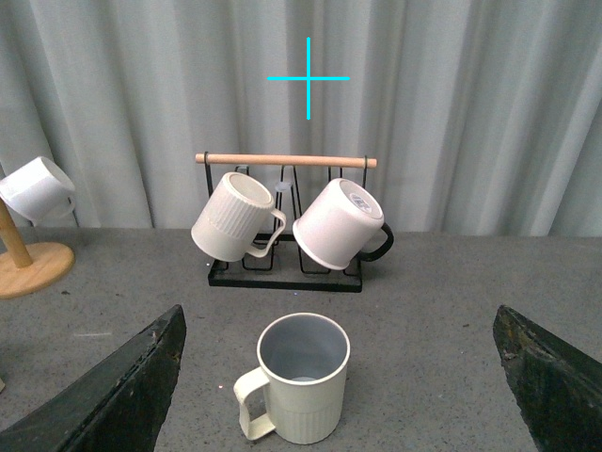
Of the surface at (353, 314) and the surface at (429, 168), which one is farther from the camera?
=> The surface at (429, 168).
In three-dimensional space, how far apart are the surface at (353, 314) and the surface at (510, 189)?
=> ~38.5 centimetres.
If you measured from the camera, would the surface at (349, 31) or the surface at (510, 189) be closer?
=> The surface at (349, 31).
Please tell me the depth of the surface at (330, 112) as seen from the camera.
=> ~62.8 centimetres.
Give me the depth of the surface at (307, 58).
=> ~57.8 centimetres.
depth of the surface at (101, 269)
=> ~58.7 centimetres.
